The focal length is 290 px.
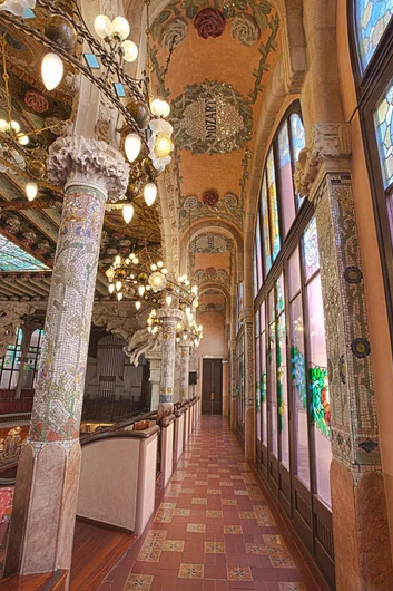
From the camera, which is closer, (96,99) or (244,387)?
(96,99)

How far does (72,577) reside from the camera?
241 centimetres

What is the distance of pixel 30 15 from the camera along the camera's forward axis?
1.68 meters

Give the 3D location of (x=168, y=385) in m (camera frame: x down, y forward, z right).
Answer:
(2.35, 7.62, -0.72)

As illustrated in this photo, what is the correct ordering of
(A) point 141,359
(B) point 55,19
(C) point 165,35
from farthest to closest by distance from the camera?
1. (A) point 141,359
2. (C) point 165,35
3. (B) point 55,19

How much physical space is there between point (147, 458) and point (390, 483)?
2.65m

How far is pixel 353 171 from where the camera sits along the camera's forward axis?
2.31 metres

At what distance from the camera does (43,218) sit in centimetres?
936

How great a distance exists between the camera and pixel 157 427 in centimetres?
406

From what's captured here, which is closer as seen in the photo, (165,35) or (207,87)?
(165,35)

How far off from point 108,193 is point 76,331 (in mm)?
1421

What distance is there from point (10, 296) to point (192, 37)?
1558 cm

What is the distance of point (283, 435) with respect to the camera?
454cm

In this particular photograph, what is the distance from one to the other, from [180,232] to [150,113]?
6932 mm

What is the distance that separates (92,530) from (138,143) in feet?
13.1

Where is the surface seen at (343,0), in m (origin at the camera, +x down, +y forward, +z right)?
(-2.52, 2.60, 1.27)

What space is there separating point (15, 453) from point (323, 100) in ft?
33.6

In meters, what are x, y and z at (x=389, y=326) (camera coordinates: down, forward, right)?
(0.20, 1.82, 1.22)

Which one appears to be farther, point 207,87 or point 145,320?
point 145,320

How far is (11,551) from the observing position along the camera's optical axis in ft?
6.08

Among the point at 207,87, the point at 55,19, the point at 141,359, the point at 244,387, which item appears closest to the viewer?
the point at 55,19

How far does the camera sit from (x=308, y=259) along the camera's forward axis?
354 centimetres

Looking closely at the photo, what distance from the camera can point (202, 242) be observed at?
1119cm
